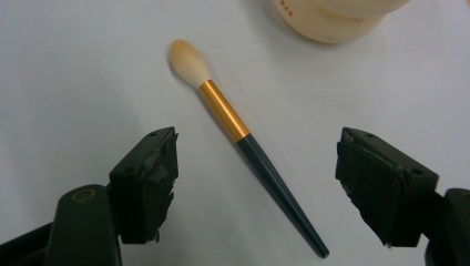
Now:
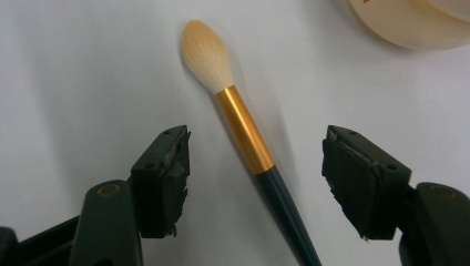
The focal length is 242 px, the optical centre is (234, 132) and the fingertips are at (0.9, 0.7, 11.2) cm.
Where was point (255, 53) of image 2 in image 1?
[224, 59]
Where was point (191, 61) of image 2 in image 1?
[177, 65]
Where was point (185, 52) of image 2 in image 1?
[173, 60]
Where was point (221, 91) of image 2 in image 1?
[202, 84]
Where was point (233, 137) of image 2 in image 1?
[217, 119]
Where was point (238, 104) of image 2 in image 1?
[217, 92]
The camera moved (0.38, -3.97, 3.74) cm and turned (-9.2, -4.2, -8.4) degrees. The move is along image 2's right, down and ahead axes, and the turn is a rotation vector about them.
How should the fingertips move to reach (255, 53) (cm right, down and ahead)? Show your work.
Match in image 1: (224, 59)
Lens distortion: small
With the camera's turn undone = (224, 59) rotated by (9.2, 4.2, 8.4) degrees = (256, 15)
Disparity in y = 15 - 53 = -38 px
Pixels from centre = 15 - 132 = -117 px
Depth = (focal length * move down - pixels from centre * move ahead) / disparity = (242 * (-3.97) - (-117) * 3.74) / (-38) = (-960.74 - (-437.58)) / (-38) = -523.16 / (-38) = 13.8 cm
Right of the camera = (x - centre x) * depth / focal length = (255 - 234) * 13.8 / 242 = 1.2 cm
Down from the camera = (y - centre y) * depth / focal length = (53 - 132) * 13.8 / 242 = -4.5 cm
Offset = (right, down, depth) - fingertips = (1.2, -4.5, 13.8) - (0.9, 0.7, 11.2) = (0.3, -5.2, 2.6) cm
Between the fingers? no
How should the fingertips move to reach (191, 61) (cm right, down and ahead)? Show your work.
Match in image 1: (177, 65)
Lens distortion: small
With the camera's turn undone = (177, 65) rotated by (9.2, 4.2, 8.4) degrees = (206, 15)
Disparity in y = 15 - 61 = -46 px
Pixels from centre = 15 - 132 = -117 px
Depth = (focal length * move down - pixels from centre * move ahead) / disparity = (242 * (-3.97) - (-117) * 3.74) / (-46) = (-960.74 - (-437.58)) / (-46) = -523.16 / (-46) = 11.4 cm
Right of the camera = (x - centre x) * depth / focal length = (191 - 234) * 11.4 / 242 = -2.0 cm
Down from the camera = (y - centre y) * depth / focal length = (61 - 132) * 11.4 / 242 = -3.3 cm
Offset = (right, down, depth) - fingertips = (-2.0, -3.3, 11.4) - (0.9, 0.7, 11.2) = (-2.9, -4.0, 0.2) cm
Between the fingers? no
